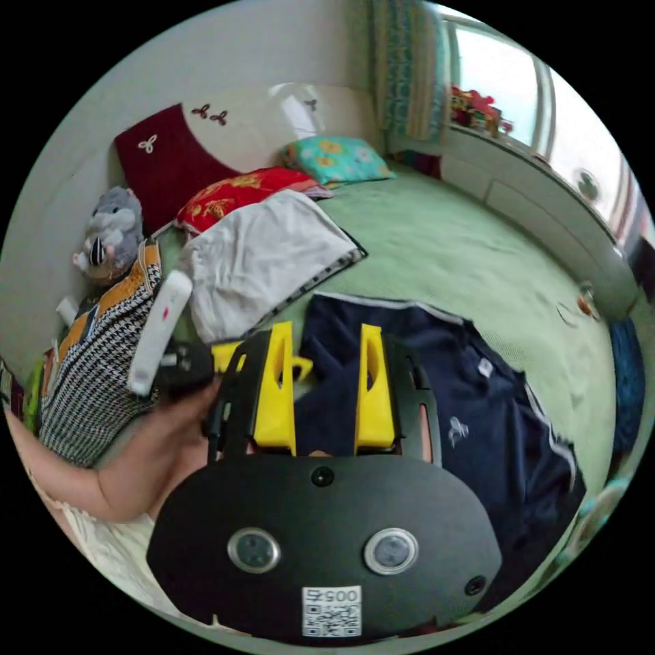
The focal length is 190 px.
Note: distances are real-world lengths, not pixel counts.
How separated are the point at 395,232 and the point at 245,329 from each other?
18.14 inches

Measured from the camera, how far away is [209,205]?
46.1cm

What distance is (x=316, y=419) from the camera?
24.3 centimetres

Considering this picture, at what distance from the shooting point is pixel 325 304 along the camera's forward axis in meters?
0.322

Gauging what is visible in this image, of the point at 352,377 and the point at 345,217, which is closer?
the point at 352,377

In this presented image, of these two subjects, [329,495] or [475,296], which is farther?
[475,296]

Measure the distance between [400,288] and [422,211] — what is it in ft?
1.501

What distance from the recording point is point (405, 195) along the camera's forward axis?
65.4 cm

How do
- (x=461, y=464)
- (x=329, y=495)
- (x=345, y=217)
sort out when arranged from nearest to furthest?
1. (x=329, y=495)
2. (x=461, y=464)
3. (x=345, y=217)

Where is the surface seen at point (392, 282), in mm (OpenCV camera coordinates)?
(127, -102, 368)

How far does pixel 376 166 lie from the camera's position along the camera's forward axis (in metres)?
0.723

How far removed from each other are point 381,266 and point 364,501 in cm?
41.4

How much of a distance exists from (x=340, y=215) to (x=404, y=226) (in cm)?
19.9

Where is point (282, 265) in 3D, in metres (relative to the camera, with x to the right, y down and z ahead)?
(-0.088, -0.124, 0.333)

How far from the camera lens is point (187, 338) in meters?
0.307

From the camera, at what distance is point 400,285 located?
362 mm

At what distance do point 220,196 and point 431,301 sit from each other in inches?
27.49

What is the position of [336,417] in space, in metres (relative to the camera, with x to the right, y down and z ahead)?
(0.008, 0.114, 0.241)

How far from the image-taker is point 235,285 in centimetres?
31.4

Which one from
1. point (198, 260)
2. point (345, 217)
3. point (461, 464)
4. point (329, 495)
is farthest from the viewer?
point (345, 217)

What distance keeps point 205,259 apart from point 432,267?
0.498m

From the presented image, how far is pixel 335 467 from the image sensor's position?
47 mm

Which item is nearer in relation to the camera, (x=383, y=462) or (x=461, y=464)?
(x=383, y=462)
